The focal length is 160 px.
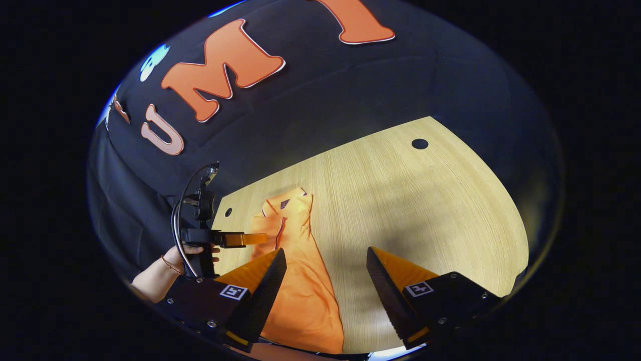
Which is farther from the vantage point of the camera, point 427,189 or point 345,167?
point 345,167

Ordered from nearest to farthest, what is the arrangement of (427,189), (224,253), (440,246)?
(440,246), (427,189), (224,253)

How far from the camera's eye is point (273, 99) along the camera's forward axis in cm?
40.3

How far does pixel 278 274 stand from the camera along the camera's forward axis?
11.5cm

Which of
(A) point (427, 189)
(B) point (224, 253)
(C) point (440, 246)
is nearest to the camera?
(C) point (440, 246)

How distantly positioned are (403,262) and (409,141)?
49.6 cm

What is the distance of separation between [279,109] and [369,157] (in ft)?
1.118

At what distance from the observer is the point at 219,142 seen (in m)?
0.510

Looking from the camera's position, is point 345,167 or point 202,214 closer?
point 202,214

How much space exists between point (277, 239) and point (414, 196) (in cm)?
40.2

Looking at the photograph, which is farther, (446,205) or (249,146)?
(249,146)

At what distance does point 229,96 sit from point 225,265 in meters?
0.691

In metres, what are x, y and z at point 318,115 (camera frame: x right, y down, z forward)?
(-0.007, -0.253, 0.478)

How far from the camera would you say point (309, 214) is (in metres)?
0.463

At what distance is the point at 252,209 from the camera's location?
2.036ft

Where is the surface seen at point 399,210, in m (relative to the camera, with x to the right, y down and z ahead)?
(0.186, 0.071, 0.346)

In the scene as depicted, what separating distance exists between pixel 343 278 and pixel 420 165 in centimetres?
39.2

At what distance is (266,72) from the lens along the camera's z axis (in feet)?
1.037

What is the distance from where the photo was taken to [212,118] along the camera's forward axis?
41.2 centimetres

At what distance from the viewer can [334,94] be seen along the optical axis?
409 millimetres

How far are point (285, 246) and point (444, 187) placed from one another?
464 millimetres

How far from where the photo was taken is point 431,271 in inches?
8.53

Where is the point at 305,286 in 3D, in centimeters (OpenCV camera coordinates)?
(-3.6, 27.6, 31.1)
